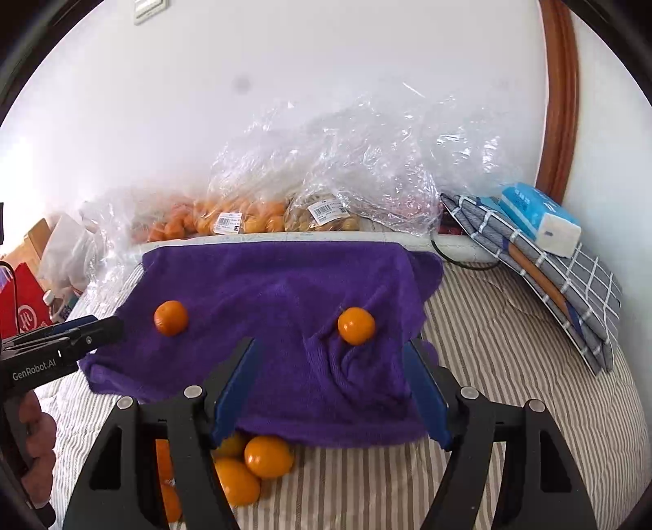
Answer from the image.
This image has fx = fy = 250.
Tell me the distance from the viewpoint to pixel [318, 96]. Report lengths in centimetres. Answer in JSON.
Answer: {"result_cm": 33.0}
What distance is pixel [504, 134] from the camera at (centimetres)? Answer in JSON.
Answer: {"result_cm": 34.3}
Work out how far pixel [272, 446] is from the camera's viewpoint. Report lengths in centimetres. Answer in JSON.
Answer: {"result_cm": 13.9}
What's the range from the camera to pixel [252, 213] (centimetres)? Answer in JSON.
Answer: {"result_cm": 35.9}
